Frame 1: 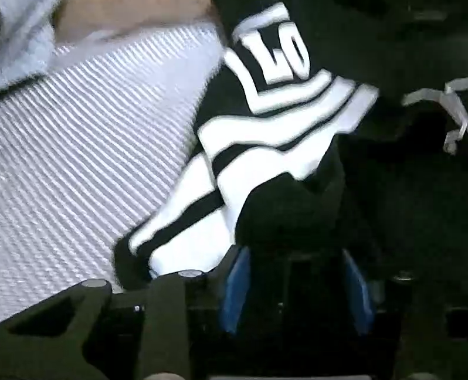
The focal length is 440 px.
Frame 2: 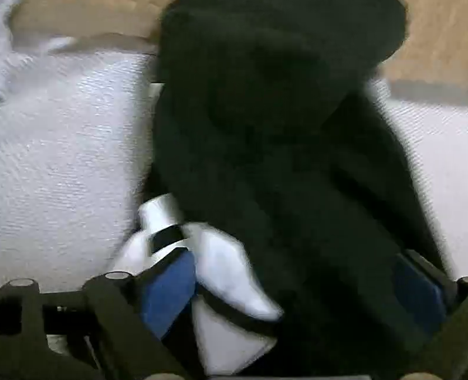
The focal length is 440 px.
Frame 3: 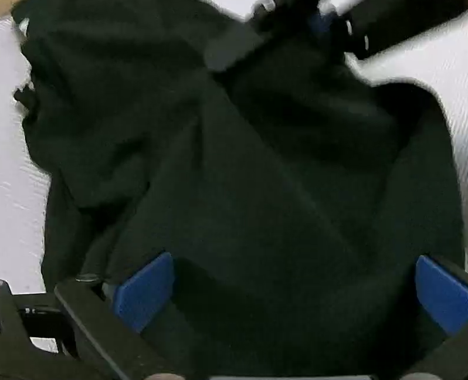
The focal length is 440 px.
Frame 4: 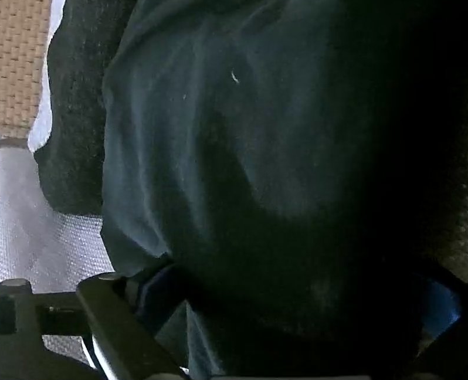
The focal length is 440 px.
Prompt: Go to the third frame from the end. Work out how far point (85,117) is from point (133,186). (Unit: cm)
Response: 5.1 cm

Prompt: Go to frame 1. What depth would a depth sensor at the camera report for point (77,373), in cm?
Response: 6.3 cm

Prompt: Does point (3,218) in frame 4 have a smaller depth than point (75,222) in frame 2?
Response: no

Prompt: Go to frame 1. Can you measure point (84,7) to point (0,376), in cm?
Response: 35.8 cm

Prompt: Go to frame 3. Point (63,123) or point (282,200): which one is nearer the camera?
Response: point (282,200)

